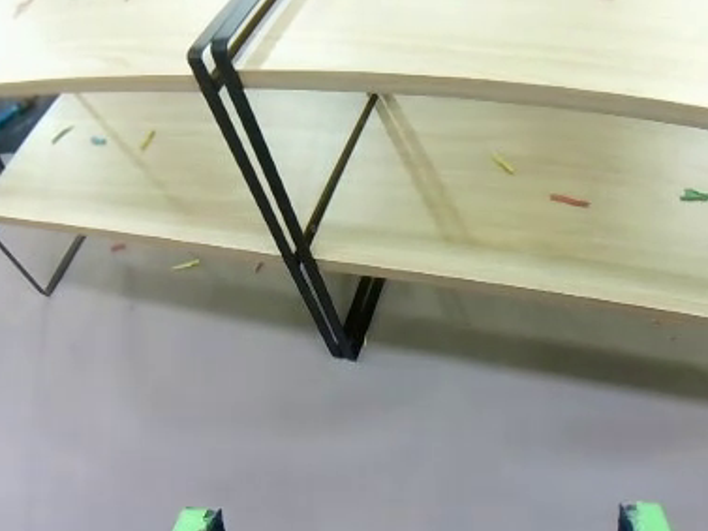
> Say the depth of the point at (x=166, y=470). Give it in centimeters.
62.2 cm
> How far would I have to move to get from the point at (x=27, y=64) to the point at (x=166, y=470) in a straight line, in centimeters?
39.0 cm
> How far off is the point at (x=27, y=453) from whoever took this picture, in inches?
26.3 in
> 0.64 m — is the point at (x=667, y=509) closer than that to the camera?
Yes
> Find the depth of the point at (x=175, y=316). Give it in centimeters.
73.0 cm
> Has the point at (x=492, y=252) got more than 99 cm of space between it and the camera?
No
